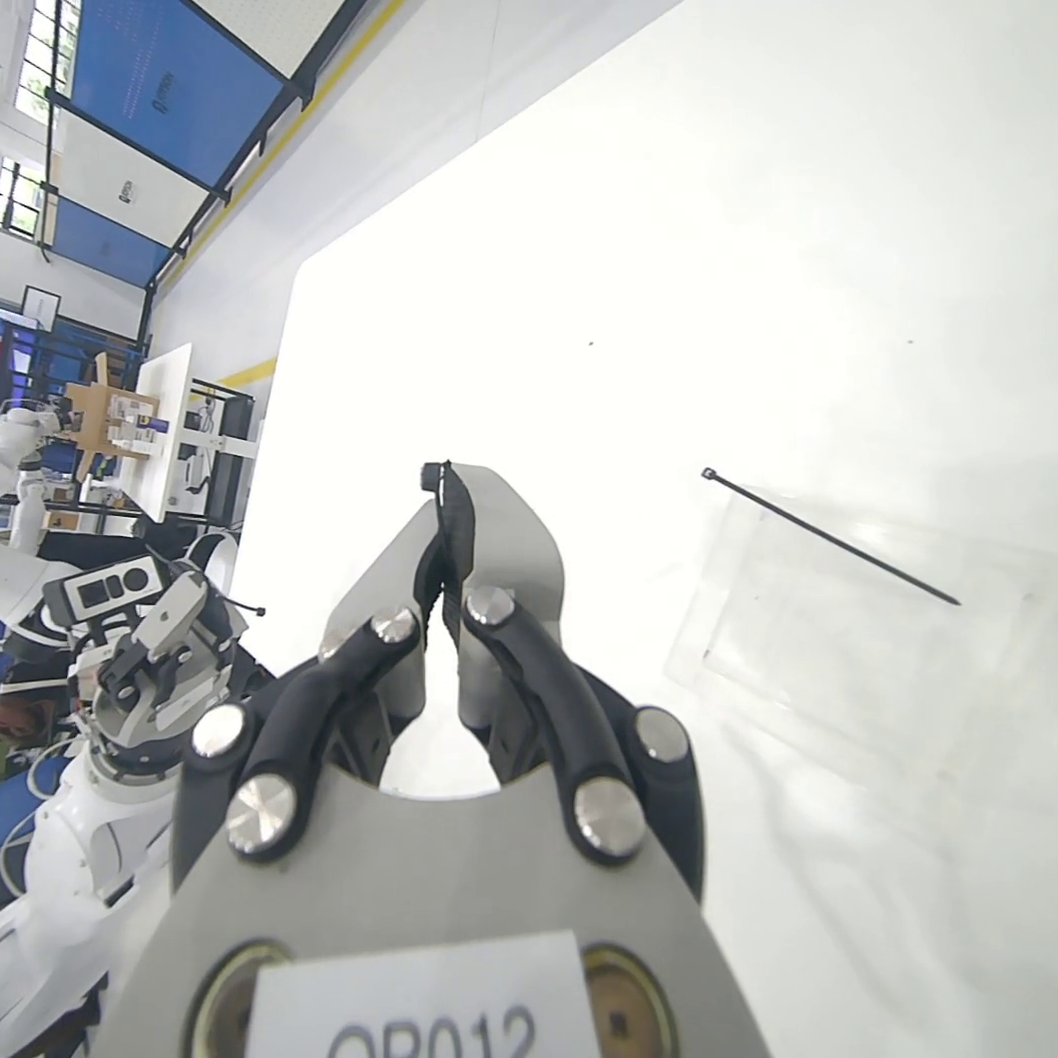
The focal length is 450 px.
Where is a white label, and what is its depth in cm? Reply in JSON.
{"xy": [512, 997], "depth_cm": 4.4}
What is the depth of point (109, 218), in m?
3.406
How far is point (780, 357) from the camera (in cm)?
22.8
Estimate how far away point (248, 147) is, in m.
2.836
